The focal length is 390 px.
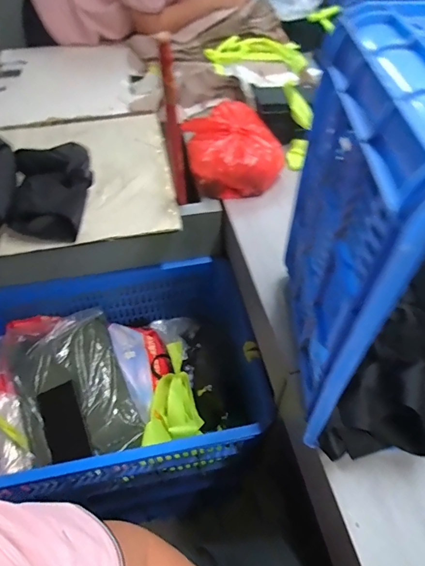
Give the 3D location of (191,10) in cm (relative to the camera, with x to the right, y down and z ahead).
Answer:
(-7.0, -90.5, 127.8)

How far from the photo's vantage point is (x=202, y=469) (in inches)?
31.45

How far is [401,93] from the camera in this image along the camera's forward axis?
0.28m

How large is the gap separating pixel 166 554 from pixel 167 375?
0.53 metres

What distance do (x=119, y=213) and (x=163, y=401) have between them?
41.5 cm

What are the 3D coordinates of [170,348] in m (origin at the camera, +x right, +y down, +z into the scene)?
(-0.104, 0.161, 0.943)

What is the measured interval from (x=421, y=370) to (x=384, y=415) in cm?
7.4

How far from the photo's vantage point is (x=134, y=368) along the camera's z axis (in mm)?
900

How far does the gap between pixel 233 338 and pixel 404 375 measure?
1.351ft

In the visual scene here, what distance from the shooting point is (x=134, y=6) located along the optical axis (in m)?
1.21

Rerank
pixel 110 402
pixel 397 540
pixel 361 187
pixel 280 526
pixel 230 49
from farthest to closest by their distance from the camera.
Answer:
pixel 230 49
pixel 280 526
pixel 110 402
pixel 397 540
pixel 361 187

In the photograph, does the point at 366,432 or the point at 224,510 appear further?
the point at 224,510

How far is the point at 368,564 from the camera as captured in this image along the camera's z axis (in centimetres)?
42.4

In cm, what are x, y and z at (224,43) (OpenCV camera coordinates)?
(3.7, -72.1, 115.7)

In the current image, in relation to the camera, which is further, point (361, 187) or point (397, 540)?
point (397, 540)

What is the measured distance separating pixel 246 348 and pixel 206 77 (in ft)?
2.37

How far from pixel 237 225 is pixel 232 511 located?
0.77 metres

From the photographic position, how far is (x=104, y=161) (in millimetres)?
904

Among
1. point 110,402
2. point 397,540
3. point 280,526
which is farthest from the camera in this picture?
point 280,526

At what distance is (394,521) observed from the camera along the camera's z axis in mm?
447

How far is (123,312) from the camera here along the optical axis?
96.7 centimetres

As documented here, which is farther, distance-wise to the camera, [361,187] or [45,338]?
[45,338]

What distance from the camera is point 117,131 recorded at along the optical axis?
0.98m
